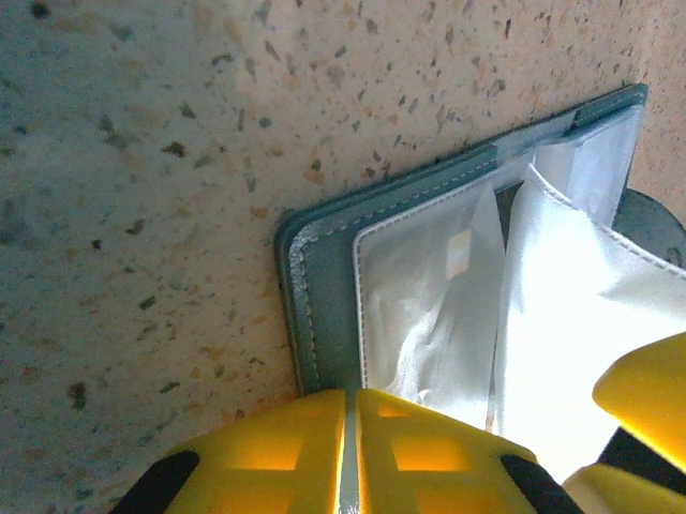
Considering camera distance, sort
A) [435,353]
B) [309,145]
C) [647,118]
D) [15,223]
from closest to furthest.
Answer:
[15,223], [309,145], [435,353], [647,118]

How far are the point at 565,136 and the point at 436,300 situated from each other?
6.5 centimetres

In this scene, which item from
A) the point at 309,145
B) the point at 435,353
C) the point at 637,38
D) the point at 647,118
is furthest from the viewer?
the point at 647,118

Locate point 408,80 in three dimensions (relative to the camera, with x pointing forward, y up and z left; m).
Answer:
(0.075, 0.032, -0.012)

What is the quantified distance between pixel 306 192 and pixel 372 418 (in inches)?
1.62

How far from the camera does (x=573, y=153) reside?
0.399 ft

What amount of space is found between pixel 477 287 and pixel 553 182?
0.04 m

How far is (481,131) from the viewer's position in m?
0.10

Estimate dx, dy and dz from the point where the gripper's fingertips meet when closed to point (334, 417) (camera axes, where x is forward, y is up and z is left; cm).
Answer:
(-1.8, 0.5, 0.3)

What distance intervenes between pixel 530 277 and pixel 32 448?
0.12 m

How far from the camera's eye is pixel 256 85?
0.186ft

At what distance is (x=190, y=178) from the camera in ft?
0.18

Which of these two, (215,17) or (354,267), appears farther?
(354,267)

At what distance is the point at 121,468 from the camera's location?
0.07 metres

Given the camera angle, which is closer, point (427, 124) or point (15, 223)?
point (15, 223)

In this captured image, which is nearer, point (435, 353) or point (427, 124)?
point (427, 124)

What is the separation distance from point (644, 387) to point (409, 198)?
0.05 meters

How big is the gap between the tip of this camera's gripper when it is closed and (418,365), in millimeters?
21

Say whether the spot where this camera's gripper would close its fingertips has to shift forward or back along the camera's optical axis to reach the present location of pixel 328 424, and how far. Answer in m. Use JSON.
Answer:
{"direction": "back", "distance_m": 0.021}

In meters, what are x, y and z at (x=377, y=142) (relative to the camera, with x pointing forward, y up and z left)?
(0.076, 0.021, -0.006)

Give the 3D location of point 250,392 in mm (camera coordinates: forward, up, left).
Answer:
(77, -25, 17)

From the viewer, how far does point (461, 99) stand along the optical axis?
3.44 inches

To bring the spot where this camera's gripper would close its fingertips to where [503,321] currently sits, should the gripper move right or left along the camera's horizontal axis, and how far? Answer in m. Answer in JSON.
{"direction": "right", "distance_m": 0.047}

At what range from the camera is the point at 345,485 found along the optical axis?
10.0 cm

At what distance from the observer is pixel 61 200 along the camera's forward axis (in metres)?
0.05

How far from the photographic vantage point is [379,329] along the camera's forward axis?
88 millimetres

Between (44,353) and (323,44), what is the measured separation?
0.184 feet
